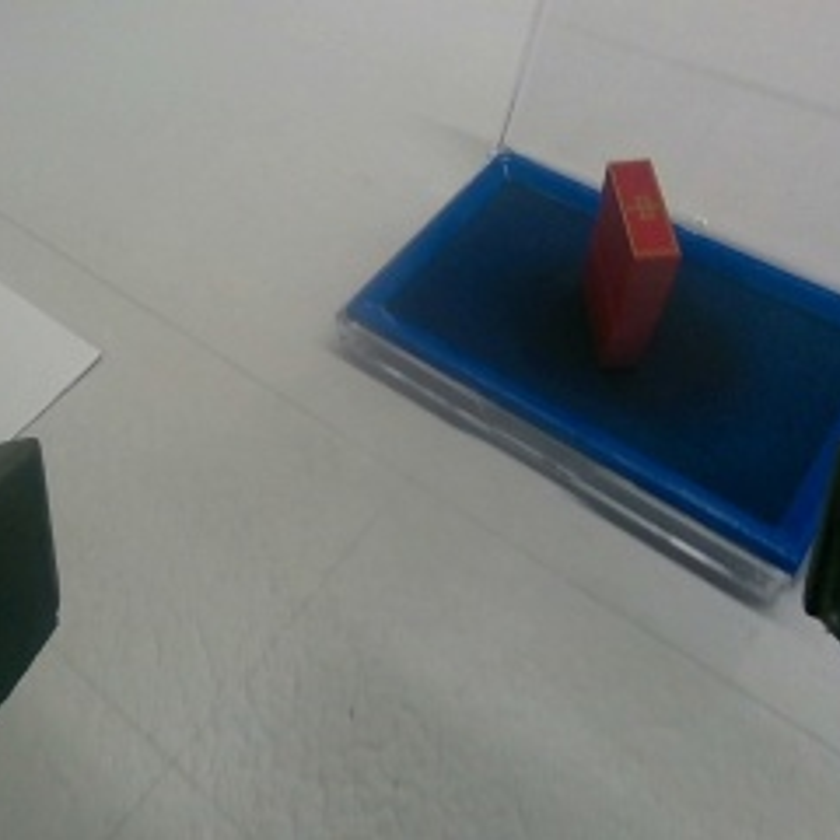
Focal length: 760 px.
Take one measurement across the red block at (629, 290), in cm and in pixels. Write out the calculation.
True size ≈ 5.0 cm
Edge pixels: (617, 364), (650, 164)
Size in pixels = √((650 − 617)² + (364 − 164)²) = 203 px
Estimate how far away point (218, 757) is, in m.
0.174
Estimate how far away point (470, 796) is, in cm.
16.6
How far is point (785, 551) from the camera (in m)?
0.171
